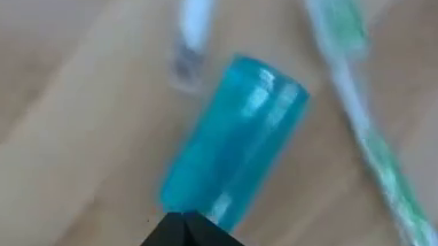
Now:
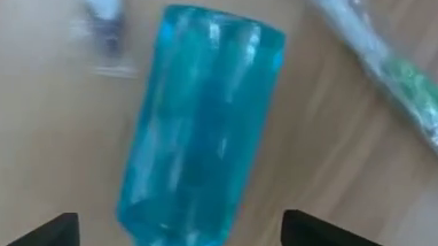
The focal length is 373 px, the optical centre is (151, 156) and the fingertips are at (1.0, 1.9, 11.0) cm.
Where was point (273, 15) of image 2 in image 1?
[304, 80]
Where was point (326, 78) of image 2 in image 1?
[326, 134]
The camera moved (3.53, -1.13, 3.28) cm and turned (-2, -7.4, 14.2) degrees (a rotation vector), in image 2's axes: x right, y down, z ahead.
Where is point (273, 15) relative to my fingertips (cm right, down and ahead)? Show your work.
Same point in image 1: (304, 80)
Lens distortion: small
With the camera's turn undone = (304, 80) rotated by (2, 7.4, -14.2) degrees = (338, 17)
Shift in x = 338 - 273 = 65 px
Pixels from centre = 338 - 151 = 187 px
Depth = (focal length * move right - pixels from centre * move ahead) / shift = (373 * 3.53 - 187 * 3.28) / 65 = (1316.69 - 613.36) / 65 = 703.33 / 65 = 10.8 cm
Right of the camera = (x - centre x) * depth / focal length = (273 - 151) * 10.8 / 373 = 3.5 cm
Down from the camera = (y - centre y) * depth / focal length = (15 - 156) * 10.8 / 373 = -4.1 cm
Offset = (right, down, depth) - fingertips = (3.5, -4.1, 10.8) - (1.0, 1.9, 11.0) = (2.5, -6.0, -0.2) cm
Between the fingers? no
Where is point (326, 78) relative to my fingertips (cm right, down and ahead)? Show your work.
Same point in image 1: (326, 134)
Lens distortion: small
With the camera's turn undone = (326, 134) rotated by (2, 7.4, -14.2) degrees = (376, 67)
Shift in x = 376 - 326 = 50 px
Pixels from centre = 376 - 151 = 225 px
Depth = (focal length * move right - pixels from centre * move ahead) / shift = (373 * 3.53 - 225 * 3.28) / 50 = (1316.69 - 738) / 50 = 578.69 / 50 = 11.6 cm
Right of the camera = (x - centre x) * depth / focal length = (326 - 151) * 11.6 / 373 = 5.4 cm
Down from the camera = (y - centre y) * depth / focal length = (78 - 156) * 11.6 / 373 = -2.4 cm
Offset = (right, down, depth) - fingertips = (5.4, -2.4, 11.6) - (1.0, 1.9, 11.0) = (4.4, -4.3, 0.6) cm
Between the fingers? no
